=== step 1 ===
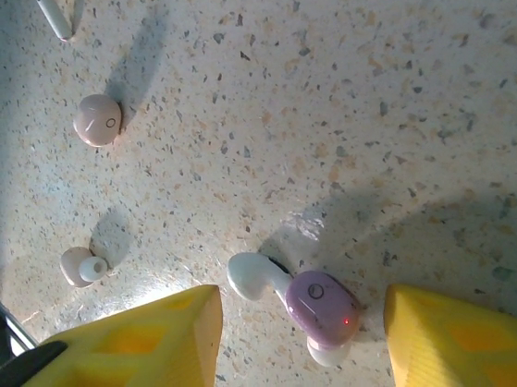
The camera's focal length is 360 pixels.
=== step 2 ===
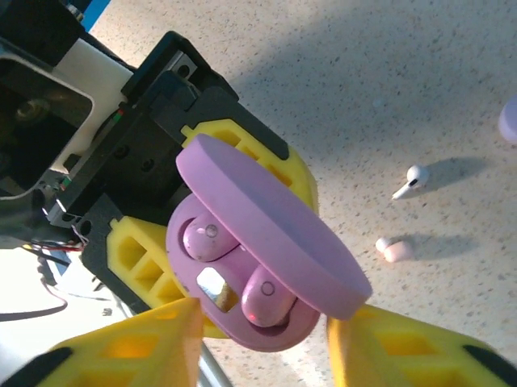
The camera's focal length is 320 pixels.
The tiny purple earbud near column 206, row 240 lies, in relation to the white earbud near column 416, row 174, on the left side of it in the image.
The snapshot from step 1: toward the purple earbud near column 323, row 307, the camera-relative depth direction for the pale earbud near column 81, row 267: closer
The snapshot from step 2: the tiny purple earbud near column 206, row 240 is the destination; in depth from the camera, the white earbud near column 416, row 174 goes closer
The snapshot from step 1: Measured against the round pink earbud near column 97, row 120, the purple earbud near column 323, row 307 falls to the right in the image.
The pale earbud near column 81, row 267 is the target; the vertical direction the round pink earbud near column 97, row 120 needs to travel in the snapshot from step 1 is down.
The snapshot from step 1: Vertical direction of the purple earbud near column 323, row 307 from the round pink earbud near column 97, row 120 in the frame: down
